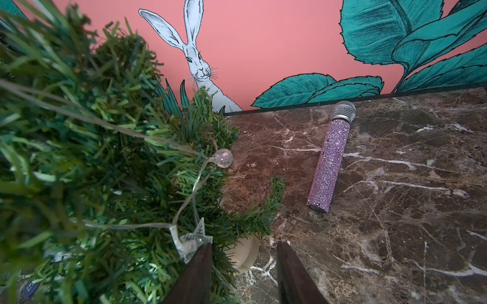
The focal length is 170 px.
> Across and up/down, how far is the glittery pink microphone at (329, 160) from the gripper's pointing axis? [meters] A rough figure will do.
Shift 0.16 m to the right and 0.06 m down.
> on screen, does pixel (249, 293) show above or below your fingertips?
In the picture, pixel (249, 293) is below the fingertips.
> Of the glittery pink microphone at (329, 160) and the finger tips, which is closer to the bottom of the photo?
The finger tips are nearer the bottom of the photo than the glittery pink microphone at (329, 160).
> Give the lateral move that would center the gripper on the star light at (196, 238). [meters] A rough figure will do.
My estimate is 0.03 m to the left.
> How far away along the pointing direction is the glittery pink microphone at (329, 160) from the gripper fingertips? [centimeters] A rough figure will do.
It's 22 cm.
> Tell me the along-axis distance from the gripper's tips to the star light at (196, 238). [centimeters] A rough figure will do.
About 2 cm along the axis.
